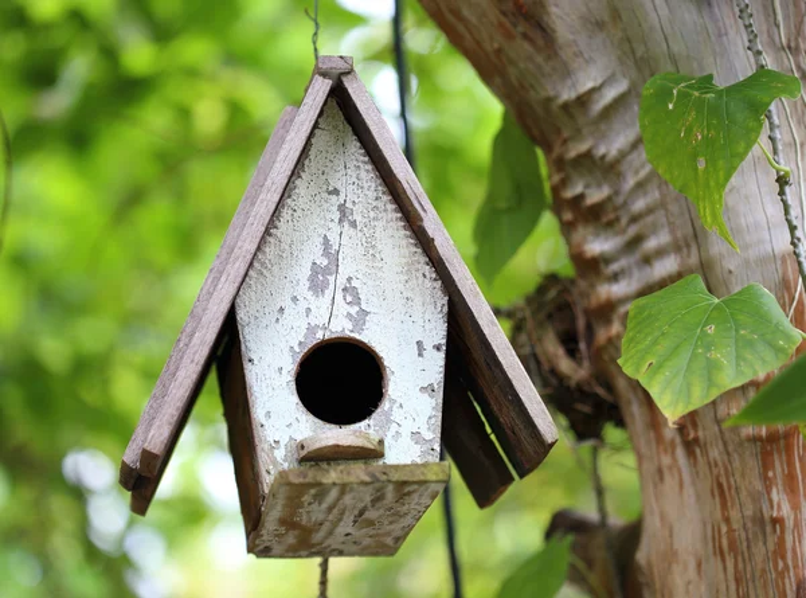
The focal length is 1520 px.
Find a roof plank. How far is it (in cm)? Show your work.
Position in the image: (464, 294)
Edges: (347, 77), (540, 460)
Span in the image = √((540 − 347)² + (460 − 77)²) = 429 px
Real span ≈ 20.0 cm
Depth = focal length × real span / span in the image = 1520 × 20.0 / 429 = 70.9 cm
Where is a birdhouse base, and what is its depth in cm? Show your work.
Position in the image: (345, 509)
Edges: (249, 536), (442, 488)
Span in the image = √((442 − 249)² + (536 − 488)²) = 199 px
Real span ≈ 8.9 cm
Depth = focal length × real span / span in the image = 1520 × 8.9 / 199 = 68.0 cm
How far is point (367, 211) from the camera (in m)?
0.74
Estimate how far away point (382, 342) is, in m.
0.71
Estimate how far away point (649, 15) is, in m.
0.78
